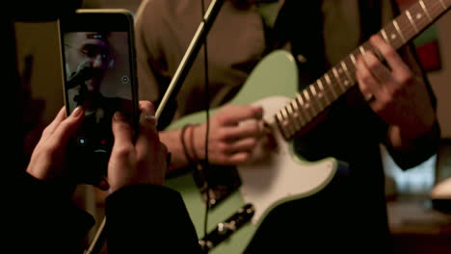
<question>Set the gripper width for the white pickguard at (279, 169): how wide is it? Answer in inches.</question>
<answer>~8.2 in.</answer>
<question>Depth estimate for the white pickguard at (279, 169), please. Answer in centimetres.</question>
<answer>~136.9 cm.</answer>
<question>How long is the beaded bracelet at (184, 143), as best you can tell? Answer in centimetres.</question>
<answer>~6.6 cm.</answer>
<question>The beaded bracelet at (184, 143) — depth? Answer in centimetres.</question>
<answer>~141.2 cm.</answer>
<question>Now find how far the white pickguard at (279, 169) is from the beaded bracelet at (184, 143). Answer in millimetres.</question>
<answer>~172 mm.</answer>
